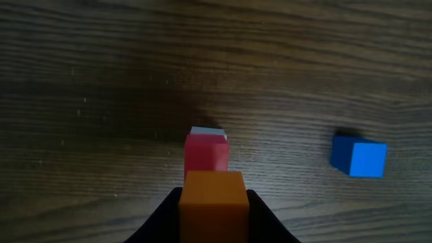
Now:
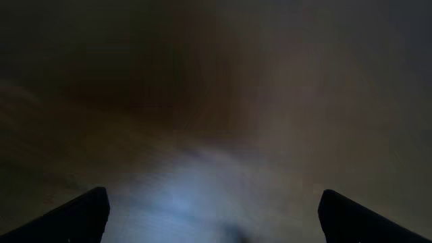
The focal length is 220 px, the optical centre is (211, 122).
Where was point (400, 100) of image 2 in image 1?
out of view
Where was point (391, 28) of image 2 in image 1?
out of view
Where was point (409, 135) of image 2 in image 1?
out of view
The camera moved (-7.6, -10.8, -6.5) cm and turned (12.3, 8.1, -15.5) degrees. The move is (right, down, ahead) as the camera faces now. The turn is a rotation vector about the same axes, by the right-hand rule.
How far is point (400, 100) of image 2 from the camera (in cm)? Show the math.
Same point in image 1: out of view, so can't triangulate
Estimated depth ≈ 29.1 cm
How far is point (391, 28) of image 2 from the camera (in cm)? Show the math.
Same point in image 1: out of view, so can't triangulate
Estimated depth ≈ 29.5 cm
